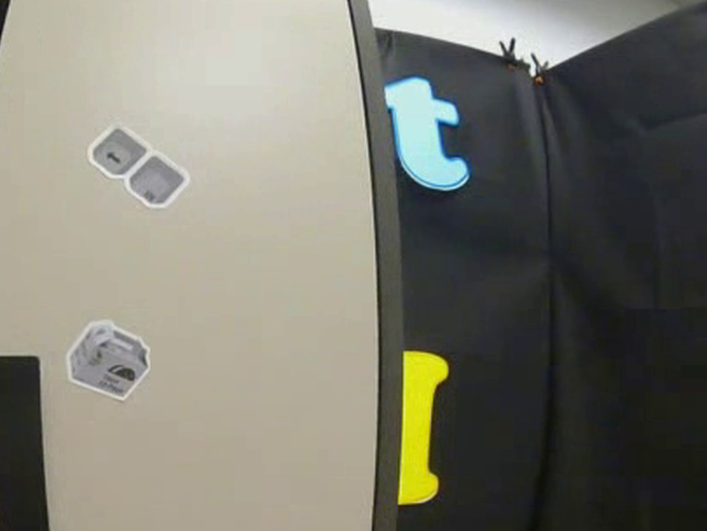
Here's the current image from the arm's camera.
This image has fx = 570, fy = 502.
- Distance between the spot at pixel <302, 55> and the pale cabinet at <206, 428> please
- 28.5cm
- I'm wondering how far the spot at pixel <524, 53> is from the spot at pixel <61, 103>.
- 128.7cm
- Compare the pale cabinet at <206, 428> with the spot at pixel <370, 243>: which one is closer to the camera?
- the pale cabinet at <206, 428>
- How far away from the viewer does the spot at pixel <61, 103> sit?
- 30.0cm
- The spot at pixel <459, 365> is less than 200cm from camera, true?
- yep
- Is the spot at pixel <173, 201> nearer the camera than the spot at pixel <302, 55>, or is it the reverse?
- the spot at pixel <173, 201>
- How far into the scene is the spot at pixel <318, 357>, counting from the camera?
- 32.3cm
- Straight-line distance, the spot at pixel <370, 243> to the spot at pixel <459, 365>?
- 75.1cm
